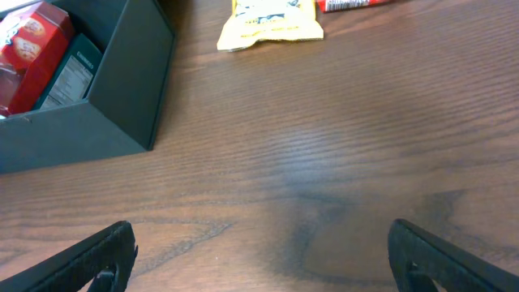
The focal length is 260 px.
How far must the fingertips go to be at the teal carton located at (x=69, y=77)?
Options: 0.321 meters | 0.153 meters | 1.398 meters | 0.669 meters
0.321 meters
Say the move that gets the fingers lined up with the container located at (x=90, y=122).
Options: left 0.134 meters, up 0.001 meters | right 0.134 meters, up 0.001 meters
left 0.134 meters, up 0.001 meters
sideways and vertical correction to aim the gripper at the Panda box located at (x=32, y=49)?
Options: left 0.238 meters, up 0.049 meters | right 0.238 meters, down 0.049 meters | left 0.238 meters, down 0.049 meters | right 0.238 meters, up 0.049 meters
left 0.238 meters, up 0.049 meters
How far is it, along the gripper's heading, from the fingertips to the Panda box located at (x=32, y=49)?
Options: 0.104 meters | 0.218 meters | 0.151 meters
0.218 meters
